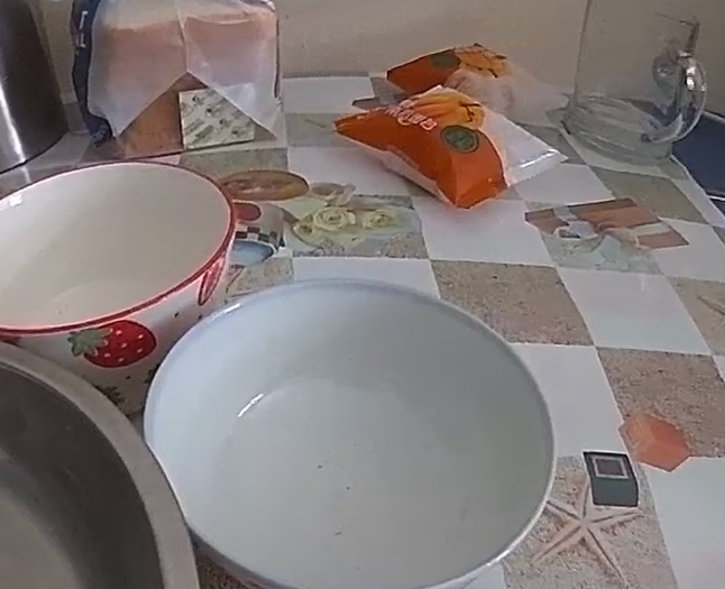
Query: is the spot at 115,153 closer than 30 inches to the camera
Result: Yes
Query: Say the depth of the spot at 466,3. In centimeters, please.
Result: 53.0 centimeters
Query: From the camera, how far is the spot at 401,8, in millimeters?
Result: 528 millimeters
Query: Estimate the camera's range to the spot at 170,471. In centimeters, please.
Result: 17.4 centimeters
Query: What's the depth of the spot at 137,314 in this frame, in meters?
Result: 0.204 meters
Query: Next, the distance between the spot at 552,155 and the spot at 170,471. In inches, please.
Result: 12.1 inches
